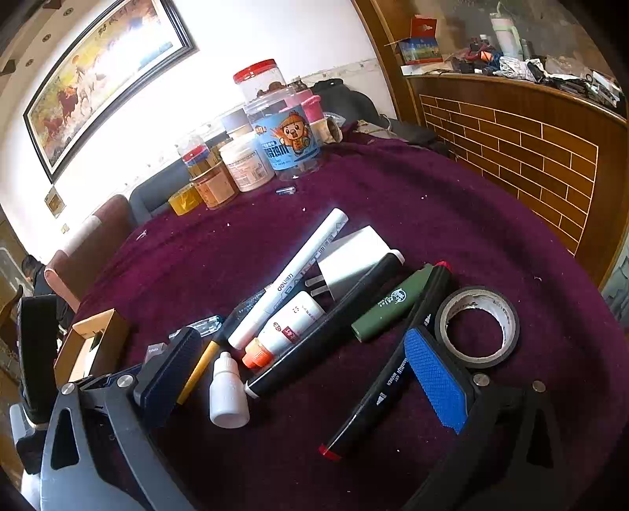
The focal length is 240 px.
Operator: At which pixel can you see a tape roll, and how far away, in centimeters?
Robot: <477, 326>, 12.4 cm
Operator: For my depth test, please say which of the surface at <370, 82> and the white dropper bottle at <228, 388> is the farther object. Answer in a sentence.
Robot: For the surface at <370, 82> versus the white dropper bottle at <228, 388>, the deeper object is the surface at <370, 82>.
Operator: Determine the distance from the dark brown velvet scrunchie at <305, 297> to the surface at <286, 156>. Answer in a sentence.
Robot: No dark brown velvet scrunchie in view, so I can't say.
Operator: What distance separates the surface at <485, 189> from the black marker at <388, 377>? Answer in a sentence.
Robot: The surface at <485, 189> and the black marker at <388, 377> are 20.9 cm apart.
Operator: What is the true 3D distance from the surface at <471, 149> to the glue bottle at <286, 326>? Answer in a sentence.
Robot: A straight line from the surface at <471, 149> to the glue bottle at <286, 326> would be 100.8 cm long.
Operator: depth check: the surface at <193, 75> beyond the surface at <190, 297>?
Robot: yes
